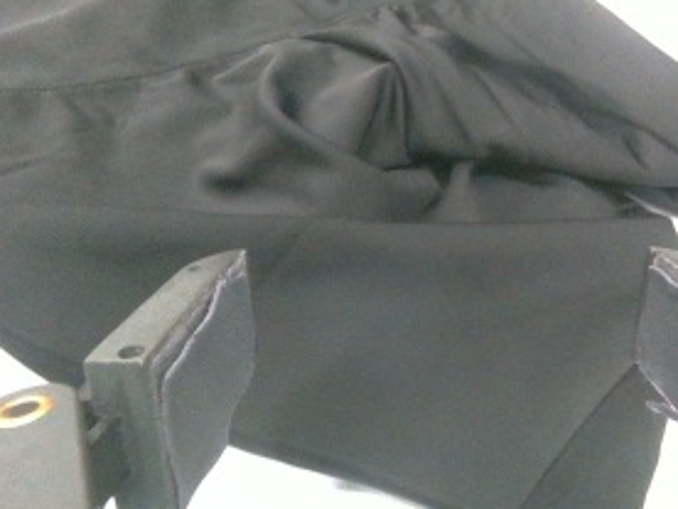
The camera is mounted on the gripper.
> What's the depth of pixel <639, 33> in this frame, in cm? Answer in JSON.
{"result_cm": 27.9}
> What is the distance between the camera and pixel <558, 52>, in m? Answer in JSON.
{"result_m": 0.264}
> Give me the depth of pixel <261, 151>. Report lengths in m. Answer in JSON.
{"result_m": 0.203}
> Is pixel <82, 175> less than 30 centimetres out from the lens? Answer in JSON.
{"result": true}
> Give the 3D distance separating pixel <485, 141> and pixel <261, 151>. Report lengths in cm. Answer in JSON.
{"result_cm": 9.2}
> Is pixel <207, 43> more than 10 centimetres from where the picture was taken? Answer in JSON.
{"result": true}
